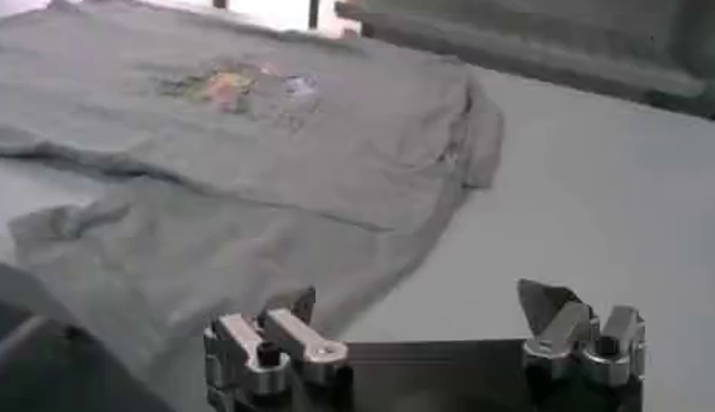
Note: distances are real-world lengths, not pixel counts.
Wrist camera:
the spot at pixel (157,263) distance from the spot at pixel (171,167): 10.4 centimetres
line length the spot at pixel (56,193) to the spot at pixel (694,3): 154.5 centimetres
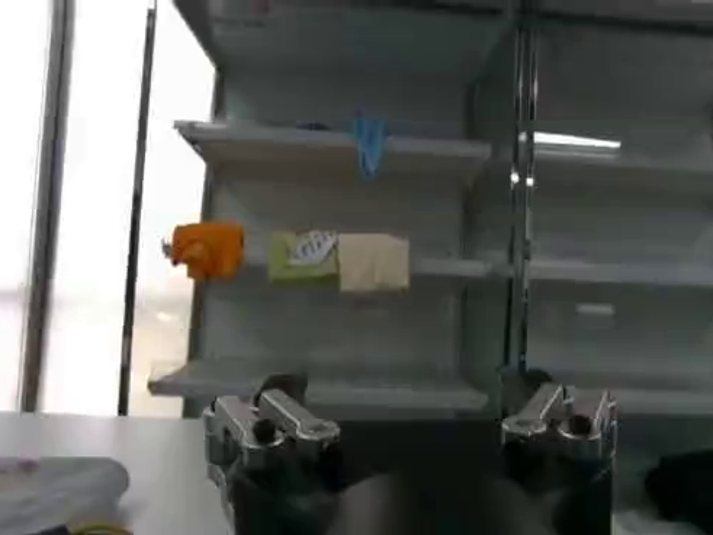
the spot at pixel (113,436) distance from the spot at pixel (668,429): 170.3 centimetres
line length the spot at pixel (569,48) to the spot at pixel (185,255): 125.0 centimetres
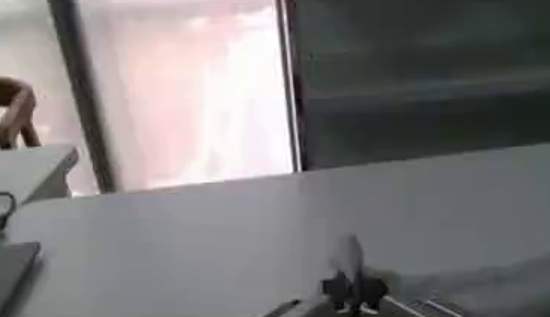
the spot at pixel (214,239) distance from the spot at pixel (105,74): 137.5 centimetres
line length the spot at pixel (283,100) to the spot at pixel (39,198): 112.4 centimetres
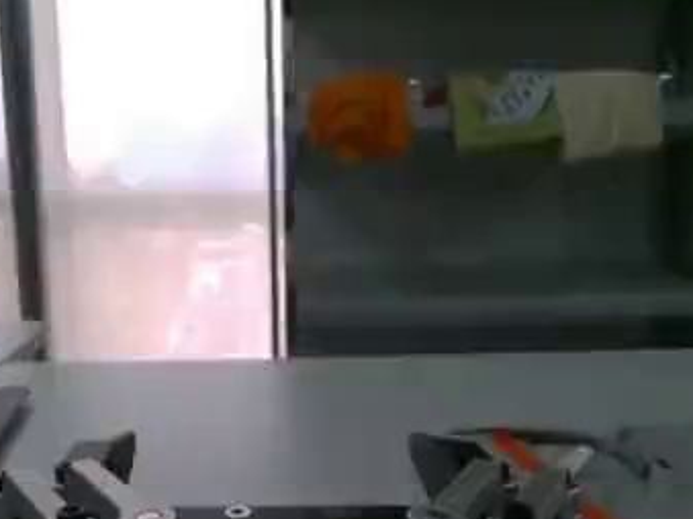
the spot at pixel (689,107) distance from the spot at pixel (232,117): 102.2 centimetres
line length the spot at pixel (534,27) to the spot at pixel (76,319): 140.1 centimetres
